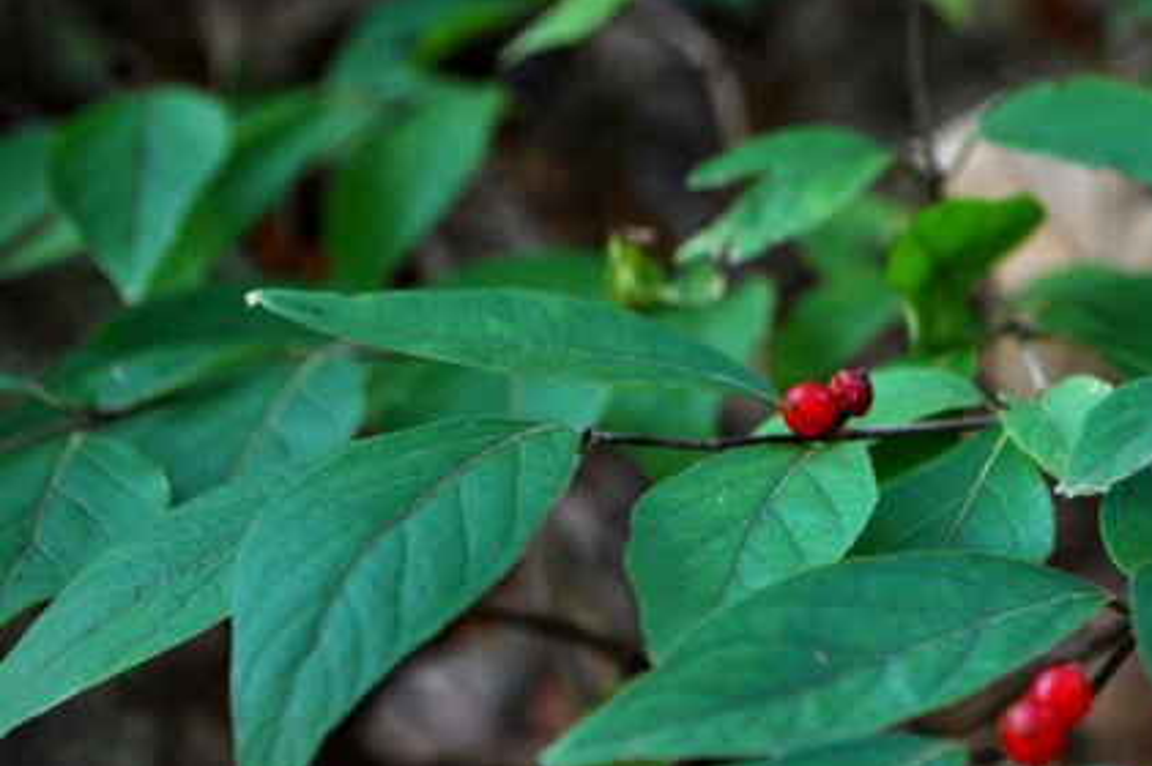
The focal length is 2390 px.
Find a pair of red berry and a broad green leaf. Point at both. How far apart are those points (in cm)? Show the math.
Pair of red berry: pixel (1046, 715), depth ≈ 25.9 cm
Broad green leaf: pixel (833, 657), depth ≈ 25.0 cm
Difference across the image ≈ 2.4 cm
Depth difference = 25.9 - 25.0 = 0.9 cm
Total distance = sqrt(difference across the image^2 + depth difference^2) = sqrt(2.4^2 + 0.9^2) = 2.6 cm
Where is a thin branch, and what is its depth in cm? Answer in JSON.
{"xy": [800, 441], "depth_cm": 29.7}
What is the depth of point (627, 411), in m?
0.381
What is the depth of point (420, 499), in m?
0.272
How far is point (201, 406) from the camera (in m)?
0.359
